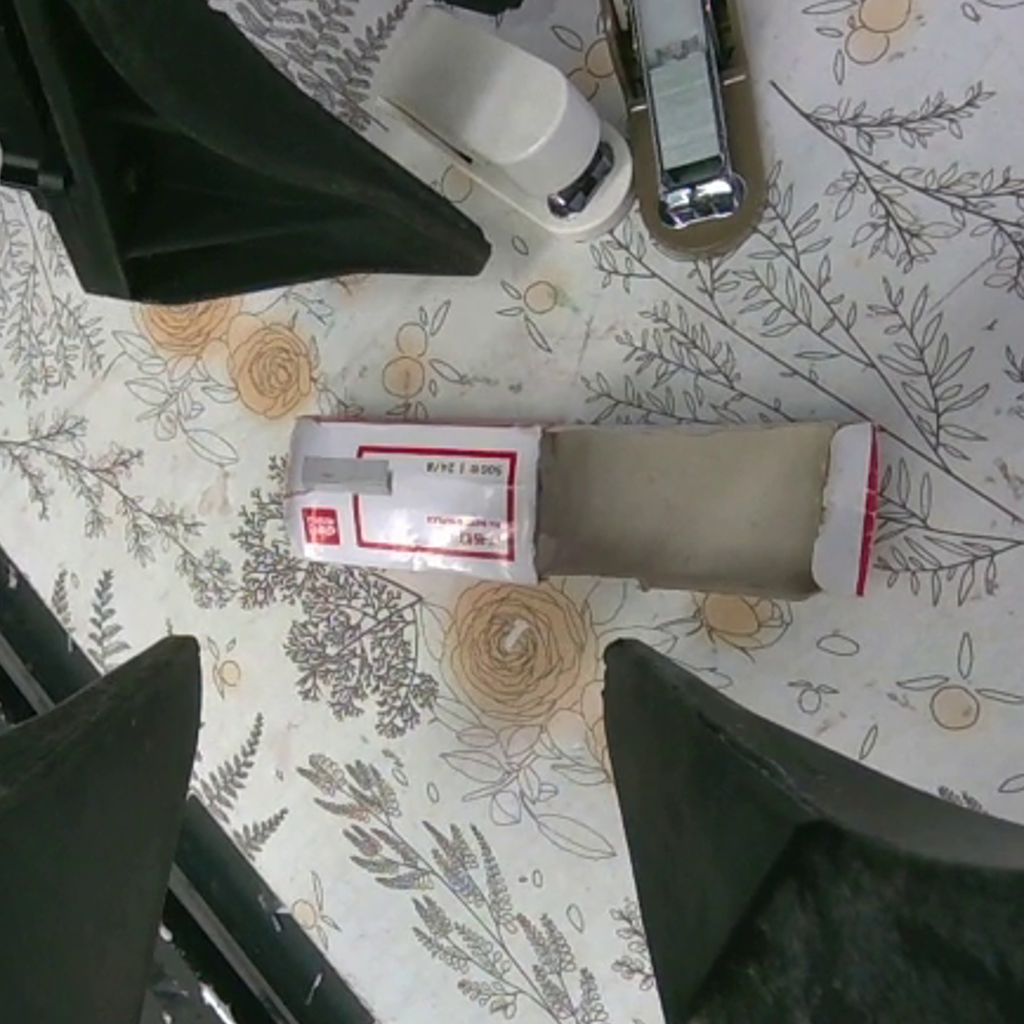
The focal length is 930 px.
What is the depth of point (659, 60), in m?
0.20
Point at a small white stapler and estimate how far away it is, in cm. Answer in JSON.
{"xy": [503, 114], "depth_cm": 18.9}
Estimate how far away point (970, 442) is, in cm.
19.1
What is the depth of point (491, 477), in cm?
21.8
